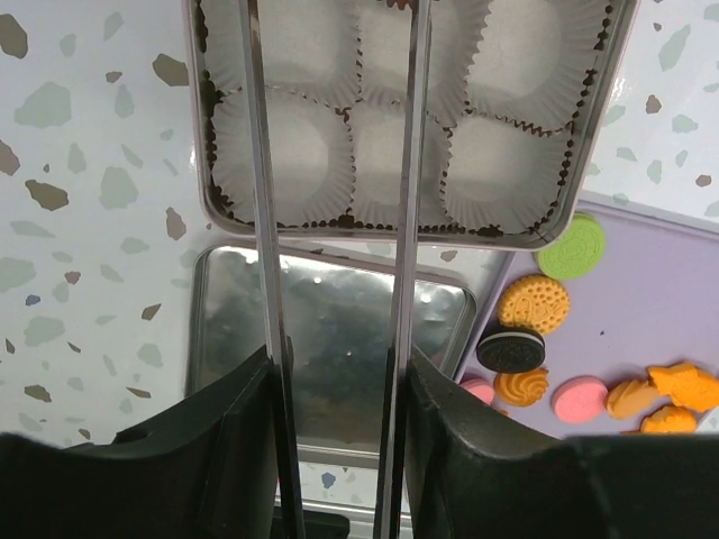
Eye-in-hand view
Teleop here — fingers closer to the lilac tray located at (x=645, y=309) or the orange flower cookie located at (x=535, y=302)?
orange flower cookie
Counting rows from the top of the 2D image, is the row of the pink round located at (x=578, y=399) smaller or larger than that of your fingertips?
larger
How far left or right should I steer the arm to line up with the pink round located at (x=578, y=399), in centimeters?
right by 17.5
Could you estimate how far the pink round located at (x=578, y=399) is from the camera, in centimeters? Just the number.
34.3
